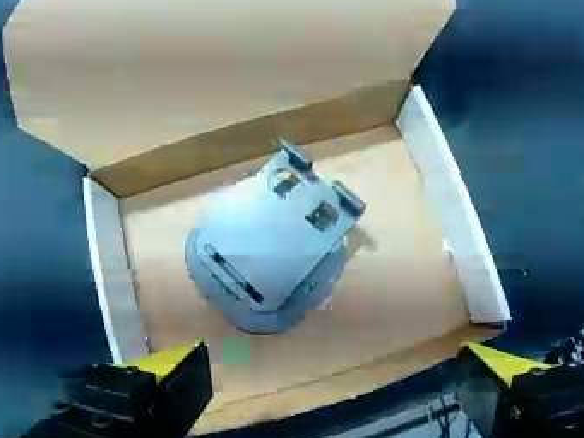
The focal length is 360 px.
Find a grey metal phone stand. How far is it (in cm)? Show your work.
Position in the image: (266, 257)
Edges: (220, 309), (326, 183)
Span in pixels = √((326 − 220)² + (309 − 183)²) = 165 px
Physical span ≈ 8.8 cm
Distance from the camera = focal length × physical span ÷ span in pixels = 360 × 8.8 ÷ 165 = 19.2 cm
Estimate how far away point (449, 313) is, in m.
0.199
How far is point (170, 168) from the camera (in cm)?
19.2
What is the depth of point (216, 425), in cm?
15.0
